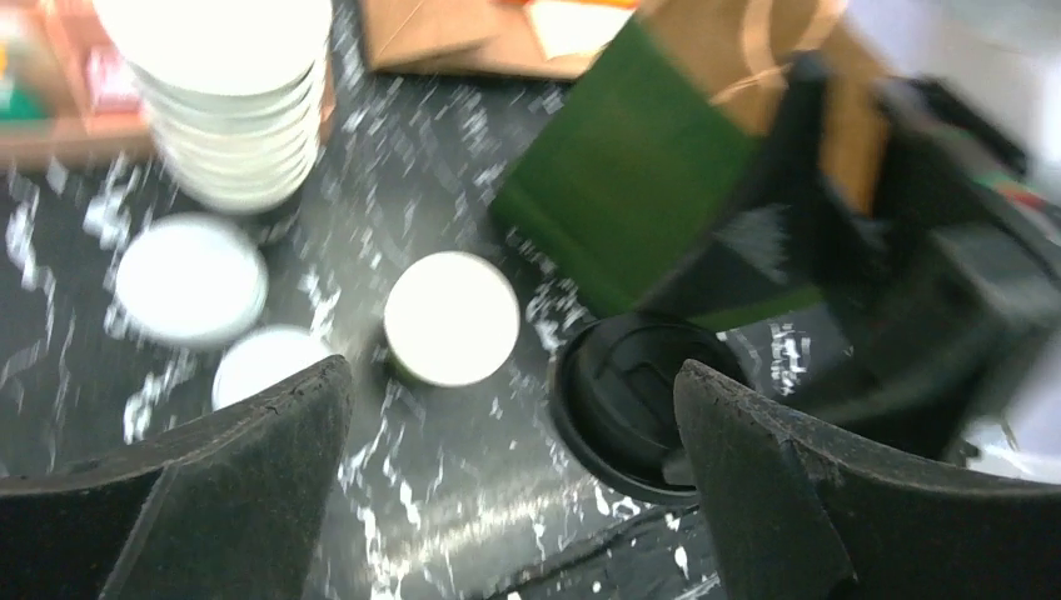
How much distance separates the camera from the white lid at (x=451, y=313)? Measure in metres.
Estimated at 0.358 m.
Give me the width of the white lid at (x=451, y=313), please. Measure in metres.
I'd estimate 0.088 m.
Find the distance between the black lid at (x=621, y=361) and the camera. Measure in metres.
The depth is 0.218 m.
